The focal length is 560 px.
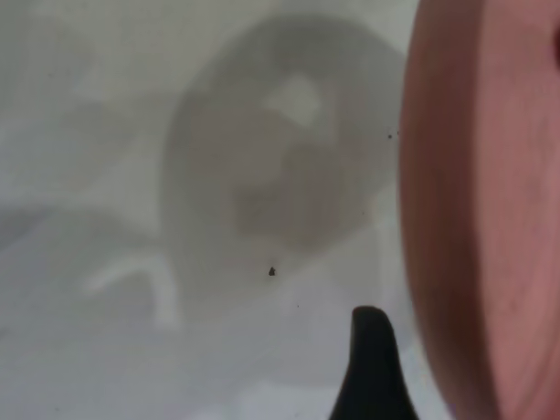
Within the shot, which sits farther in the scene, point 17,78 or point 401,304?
point 401,304

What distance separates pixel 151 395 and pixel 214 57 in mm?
164

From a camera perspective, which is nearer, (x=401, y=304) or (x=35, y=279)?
(x=35, y=279)

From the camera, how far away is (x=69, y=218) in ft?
0.819

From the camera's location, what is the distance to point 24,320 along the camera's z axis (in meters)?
0.244

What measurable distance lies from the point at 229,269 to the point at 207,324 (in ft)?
0.093

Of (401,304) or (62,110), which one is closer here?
(62,110)

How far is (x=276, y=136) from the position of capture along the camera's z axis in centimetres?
28.8

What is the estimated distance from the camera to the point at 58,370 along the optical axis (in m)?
0.248

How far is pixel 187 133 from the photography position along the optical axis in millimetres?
271

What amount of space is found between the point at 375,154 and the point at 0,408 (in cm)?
22.0

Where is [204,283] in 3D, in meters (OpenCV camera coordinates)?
(-0.037, 0.036, 0.271)

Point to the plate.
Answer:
(501,224)

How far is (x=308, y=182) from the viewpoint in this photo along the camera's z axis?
294 millimetres

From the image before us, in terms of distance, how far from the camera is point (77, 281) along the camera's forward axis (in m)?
0.251

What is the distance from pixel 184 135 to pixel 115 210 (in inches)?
1.90

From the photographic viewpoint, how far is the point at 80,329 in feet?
0.828

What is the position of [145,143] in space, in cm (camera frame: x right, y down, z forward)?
(-6.3, -3.1, 26.3)
